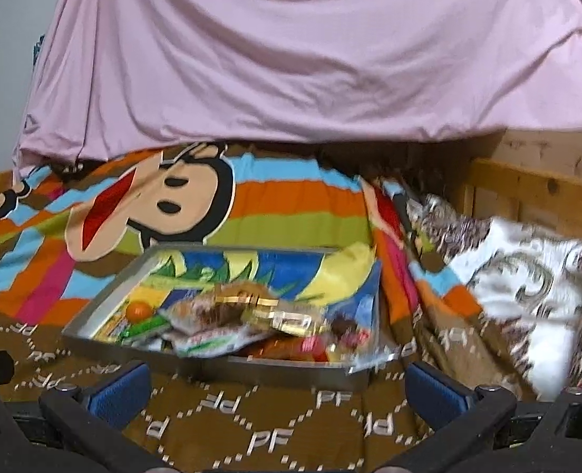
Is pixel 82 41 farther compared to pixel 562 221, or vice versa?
pixel 82 41

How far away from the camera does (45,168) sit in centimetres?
86.8

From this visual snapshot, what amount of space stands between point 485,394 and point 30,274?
606 mm

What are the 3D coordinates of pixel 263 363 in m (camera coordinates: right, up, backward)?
(-0.025, -0.116, -0.349)

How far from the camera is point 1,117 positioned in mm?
1139

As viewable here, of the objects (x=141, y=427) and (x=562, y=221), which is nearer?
(x=141, y=427)

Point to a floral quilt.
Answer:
(563,286)

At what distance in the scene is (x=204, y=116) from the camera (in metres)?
0.864

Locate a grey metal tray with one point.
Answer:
(273, 370)

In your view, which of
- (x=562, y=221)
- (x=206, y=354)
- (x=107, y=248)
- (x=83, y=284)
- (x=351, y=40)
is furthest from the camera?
(x=351, y=40)

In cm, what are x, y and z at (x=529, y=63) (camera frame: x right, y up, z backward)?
(46.8, 35.0, -62.0)

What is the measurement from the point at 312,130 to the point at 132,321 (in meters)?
0.531

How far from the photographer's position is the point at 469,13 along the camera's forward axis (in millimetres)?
652

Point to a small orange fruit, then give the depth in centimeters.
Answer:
[139, 311], 44.5 centimeters

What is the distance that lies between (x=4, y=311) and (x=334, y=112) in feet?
2.270

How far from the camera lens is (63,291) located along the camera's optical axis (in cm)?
51.4

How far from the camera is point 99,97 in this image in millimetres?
957

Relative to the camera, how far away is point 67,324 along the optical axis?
0.444m

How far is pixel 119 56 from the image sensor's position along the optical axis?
3.125ft

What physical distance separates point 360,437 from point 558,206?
422 millimetres
